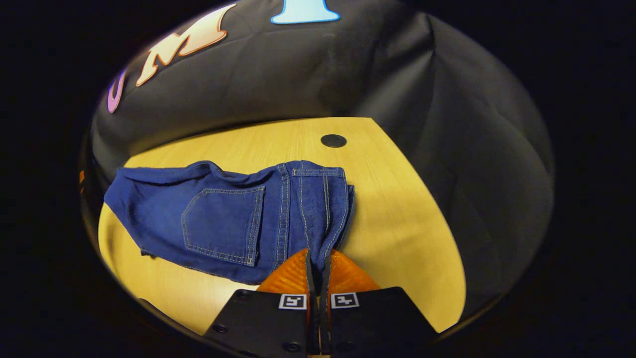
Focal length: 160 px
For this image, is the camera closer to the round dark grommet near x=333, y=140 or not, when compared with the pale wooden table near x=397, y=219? No.
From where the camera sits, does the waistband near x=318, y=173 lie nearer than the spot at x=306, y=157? Yes.
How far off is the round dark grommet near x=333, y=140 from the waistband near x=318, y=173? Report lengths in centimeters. ~16.4 cm.
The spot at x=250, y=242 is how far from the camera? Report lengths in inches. ~6.0 in.
